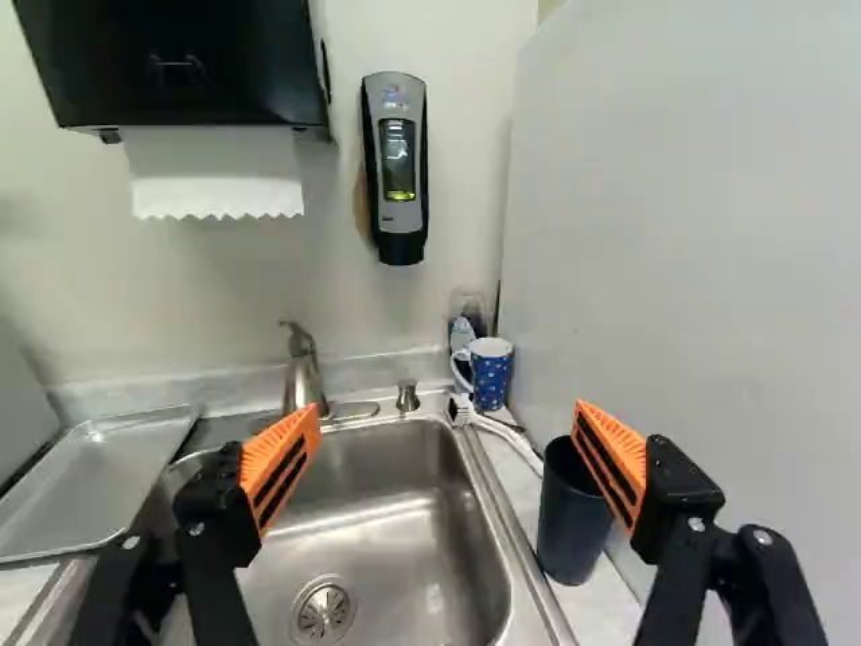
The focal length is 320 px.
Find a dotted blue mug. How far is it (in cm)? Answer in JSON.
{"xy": [489, 355], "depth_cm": 64.9}
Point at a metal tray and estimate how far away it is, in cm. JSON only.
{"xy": [82, 494], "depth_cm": 49.8}
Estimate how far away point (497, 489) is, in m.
0.519
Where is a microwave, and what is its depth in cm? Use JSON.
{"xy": [121, 63], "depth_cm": 32.4}
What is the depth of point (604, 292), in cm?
39.1
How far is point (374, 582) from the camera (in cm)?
58.7
